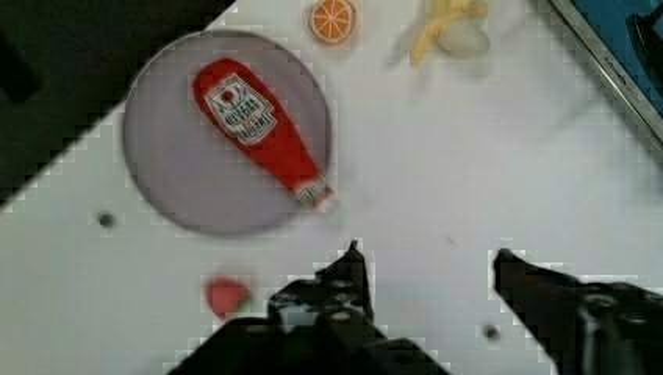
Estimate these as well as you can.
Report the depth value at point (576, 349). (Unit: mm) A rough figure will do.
Approximately 126 mm.
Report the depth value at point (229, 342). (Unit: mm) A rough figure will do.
Approximately 99 mm.
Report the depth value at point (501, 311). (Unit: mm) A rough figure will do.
Approximately 591 mm.
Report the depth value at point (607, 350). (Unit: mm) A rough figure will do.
Approximately 113 mm.
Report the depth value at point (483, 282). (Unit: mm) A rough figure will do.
Approximately 590 mm.
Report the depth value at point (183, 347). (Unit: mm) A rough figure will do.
Approximately 587 mm.
